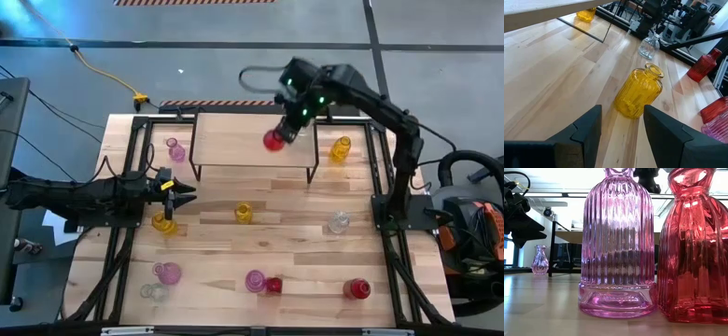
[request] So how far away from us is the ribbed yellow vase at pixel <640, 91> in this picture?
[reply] 25.2 cm.
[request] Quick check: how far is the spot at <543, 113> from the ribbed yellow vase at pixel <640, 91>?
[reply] 15.2 cm.
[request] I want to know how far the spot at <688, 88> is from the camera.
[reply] 50.3 cm.
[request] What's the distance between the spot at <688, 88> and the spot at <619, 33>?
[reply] 33.5 cm.
